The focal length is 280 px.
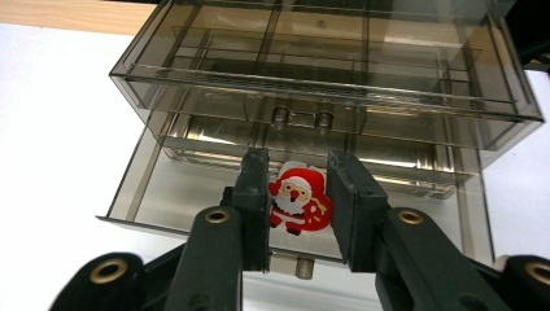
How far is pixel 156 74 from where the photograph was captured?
0.166 m

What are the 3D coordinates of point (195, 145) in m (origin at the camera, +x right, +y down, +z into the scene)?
(-0.060, -0.007, 0.215)

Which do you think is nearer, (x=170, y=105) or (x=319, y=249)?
(x=170, y=105)

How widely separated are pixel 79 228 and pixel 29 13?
374 millimetres

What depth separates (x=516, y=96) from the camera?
0.472 ft

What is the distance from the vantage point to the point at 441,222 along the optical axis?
21.5 cm

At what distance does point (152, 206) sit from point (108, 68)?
192 millimetres

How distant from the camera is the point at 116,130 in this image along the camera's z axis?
277mm

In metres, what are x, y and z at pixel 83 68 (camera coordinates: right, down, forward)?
(-0.223, -0.102, 0.327)

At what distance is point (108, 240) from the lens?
0.221m

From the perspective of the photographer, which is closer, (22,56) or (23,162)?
(23,162)

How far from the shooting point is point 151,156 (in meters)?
0.205

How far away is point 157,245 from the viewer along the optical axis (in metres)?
0.217

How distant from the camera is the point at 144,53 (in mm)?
179

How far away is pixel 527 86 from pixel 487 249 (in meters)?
0.088

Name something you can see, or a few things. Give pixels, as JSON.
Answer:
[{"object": "smoky clear drawer box", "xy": [324, 58]}]

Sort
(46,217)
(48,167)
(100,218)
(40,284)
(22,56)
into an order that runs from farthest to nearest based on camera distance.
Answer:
(22,56), (48,167), (46,217), (40,284), (100,218)

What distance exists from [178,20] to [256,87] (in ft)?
0.369
